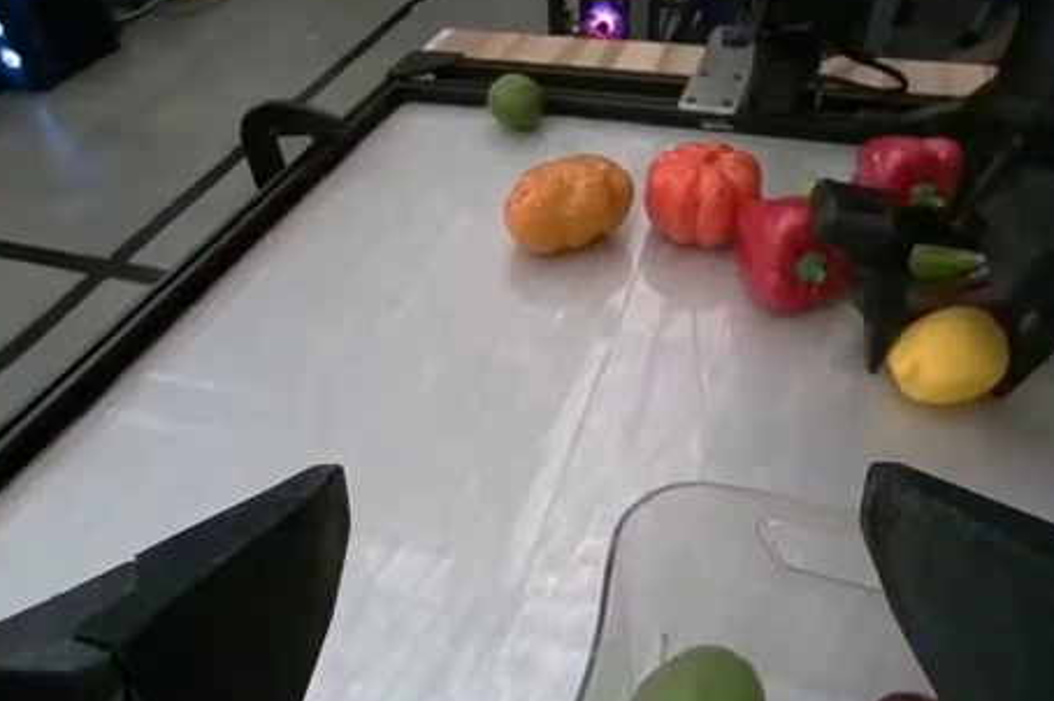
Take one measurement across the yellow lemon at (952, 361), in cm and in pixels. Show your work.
Actual size ≈ 4.9 cm
Opposite edges: (929, 314), (970, 397)
Apparent size = sqrt((970 - 929)^2 + (397 - 314)^2) = 93 px
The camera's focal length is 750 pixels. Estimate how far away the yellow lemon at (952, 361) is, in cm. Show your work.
Depth = focal length * actual size / apparent size = 750 * 4.9 / 93 = 39.5 cm
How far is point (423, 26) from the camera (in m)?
3.325
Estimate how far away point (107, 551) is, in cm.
38.6
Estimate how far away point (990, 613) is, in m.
0.081
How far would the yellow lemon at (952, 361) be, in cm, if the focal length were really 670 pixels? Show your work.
Depth = focal length * actual size / apparent size = 670 * 4.9 / 93 = 35.3 cm
